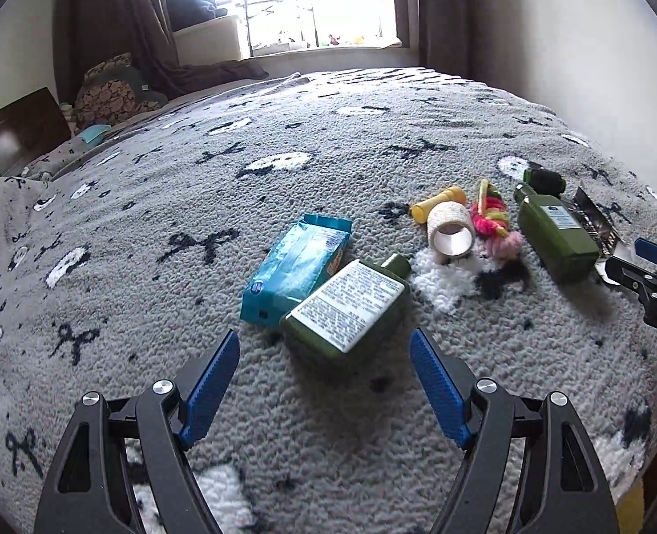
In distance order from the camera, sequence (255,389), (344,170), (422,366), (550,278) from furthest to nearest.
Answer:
1. (344,170)
2. (550,278)
3. (255,389)
4. (422,366)

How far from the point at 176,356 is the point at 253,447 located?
76 millimetres

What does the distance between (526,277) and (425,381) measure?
131 millimetres

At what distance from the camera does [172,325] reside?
0.163 metres

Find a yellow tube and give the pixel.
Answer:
[437,202]

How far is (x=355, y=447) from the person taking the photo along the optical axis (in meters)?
0.106

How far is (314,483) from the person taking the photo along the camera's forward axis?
0.311ft

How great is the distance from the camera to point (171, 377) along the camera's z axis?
136mm

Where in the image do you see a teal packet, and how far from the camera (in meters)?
(297, 265), 0.167 meters

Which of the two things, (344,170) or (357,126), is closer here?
(344,170)

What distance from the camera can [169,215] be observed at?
0.268m

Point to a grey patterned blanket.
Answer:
(308,151)

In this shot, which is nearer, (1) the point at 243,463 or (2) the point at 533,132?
(1) the point at 243,463

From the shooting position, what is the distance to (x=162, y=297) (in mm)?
183

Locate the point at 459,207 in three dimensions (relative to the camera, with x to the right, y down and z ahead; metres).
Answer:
(0.092, -0.041, 0.173)

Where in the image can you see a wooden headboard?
(15,129)

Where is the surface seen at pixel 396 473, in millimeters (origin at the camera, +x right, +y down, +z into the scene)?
(30, 92, 94)

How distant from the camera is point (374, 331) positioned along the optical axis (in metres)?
0.125

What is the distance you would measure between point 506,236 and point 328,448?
0.178 meters

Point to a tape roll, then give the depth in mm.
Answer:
[451, 236], 191 mm

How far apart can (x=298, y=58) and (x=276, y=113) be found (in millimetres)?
1121

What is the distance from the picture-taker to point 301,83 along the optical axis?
75.3 centimetres
